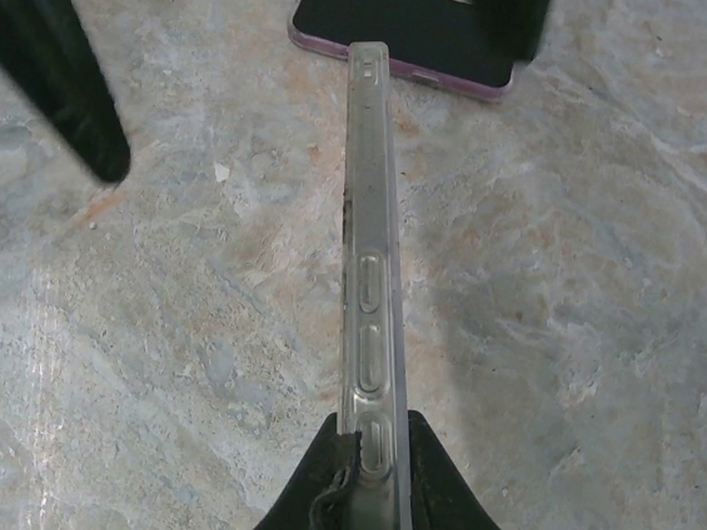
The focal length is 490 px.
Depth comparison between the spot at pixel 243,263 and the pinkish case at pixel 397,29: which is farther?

pinkish case at pixel 397,29

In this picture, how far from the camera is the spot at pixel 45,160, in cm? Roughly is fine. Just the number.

27

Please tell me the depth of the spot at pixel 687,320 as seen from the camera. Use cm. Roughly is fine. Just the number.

29

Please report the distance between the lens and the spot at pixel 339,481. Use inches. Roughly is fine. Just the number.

3

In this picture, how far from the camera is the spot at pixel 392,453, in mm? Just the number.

70

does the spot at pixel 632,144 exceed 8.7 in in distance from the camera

yes

